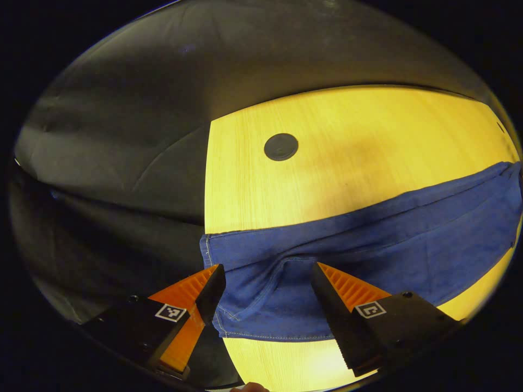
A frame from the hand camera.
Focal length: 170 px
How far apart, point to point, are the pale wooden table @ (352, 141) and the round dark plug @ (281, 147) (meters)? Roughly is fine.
about 0.12 m

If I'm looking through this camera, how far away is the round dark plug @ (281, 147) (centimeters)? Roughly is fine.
about 28 cm

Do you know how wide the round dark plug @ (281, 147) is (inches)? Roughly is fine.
about 2 in

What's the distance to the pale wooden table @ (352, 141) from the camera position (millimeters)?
about 237 mm

